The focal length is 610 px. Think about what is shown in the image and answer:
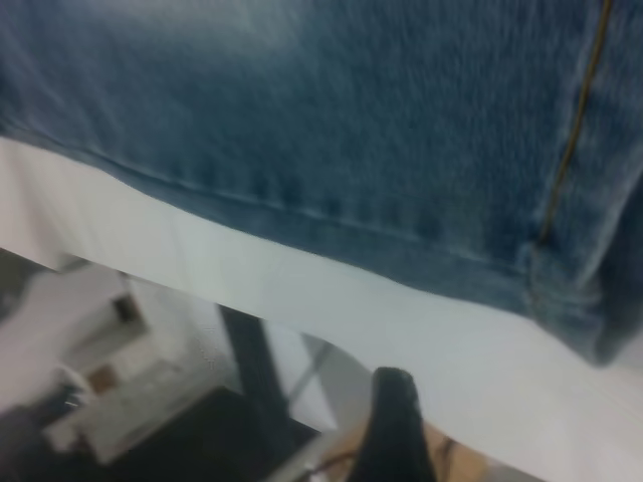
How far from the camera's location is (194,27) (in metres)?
0.194

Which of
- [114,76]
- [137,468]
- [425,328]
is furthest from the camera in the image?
[137,468]

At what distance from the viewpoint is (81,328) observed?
2778 mm

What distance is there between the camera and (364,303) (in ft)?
0.653

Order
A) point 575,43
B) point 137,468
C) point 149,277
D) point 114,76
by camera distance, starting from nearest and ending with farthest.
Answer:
1. point 575,43
2. point 114,76
3. point 149,277
4. point 137,468

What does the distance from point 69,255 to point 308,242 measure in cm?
31.3

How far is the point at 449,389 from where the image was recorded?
0.366 feet

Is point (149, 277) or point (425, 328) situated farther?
point (149, 277)

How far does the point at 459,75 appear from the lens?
0.427ft

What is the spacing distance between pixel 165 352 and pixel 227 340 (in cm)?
33.0

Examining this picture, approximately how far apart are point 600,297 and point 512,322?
0.029 metres

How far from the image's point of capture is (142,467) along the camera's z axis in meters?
1.220

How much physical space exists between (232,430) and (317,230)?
3.919ft

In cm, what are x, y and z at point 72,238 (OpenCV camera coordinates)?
(-16.7, -0.6, 42.3)

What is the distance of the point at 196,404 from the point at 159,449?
117mm

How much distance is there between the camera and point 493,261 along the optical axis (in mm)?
143

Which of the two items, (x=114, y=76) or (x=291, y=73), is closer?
(x=291, y=73)

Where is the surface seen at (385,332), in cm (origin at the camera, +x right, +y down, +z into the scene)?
(2.2, 2.8, 19.8)

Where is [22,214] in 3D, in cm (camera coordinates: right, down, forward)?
(-23.7, -2.6, 49.9)

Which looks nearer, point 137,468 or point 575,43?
point 575,43

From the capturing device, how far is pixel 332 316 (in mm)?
218

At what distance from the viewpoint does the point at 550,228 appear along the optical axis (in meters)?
0.127

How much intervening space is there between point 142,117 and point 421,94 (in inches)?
5.78
